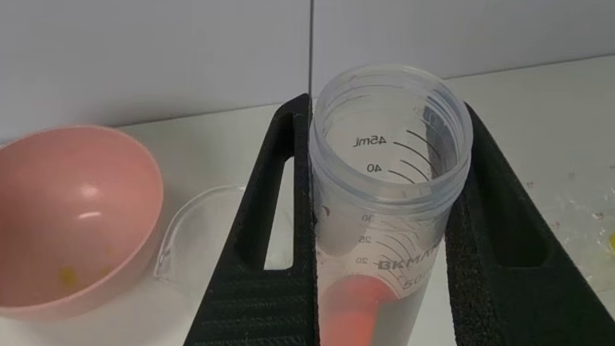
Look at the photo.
Question: Of the container near (x=200, y=218) and the red tube near (x=376, y=226), which lies nearer to the camera?
Answer: the red tube

Question: Where along the depth axis is the spot at (x=151, y=331), counting from the camera?
Answer: around 39.6 centimeters

Question: Checking: how far is the spot at (x=356, y=11) from my camera right now?
Answer: around 45.5 centimeters

Question: Where along the depth axis is the spot at (x=593, y=116), counting from the camera?
Answer: around 51.7 centimeters

Question: How much distance lies between the container near (x=200, y=218) and the spot at (x=542, y=96), point to point?
Answer: around 37.2 centimeters

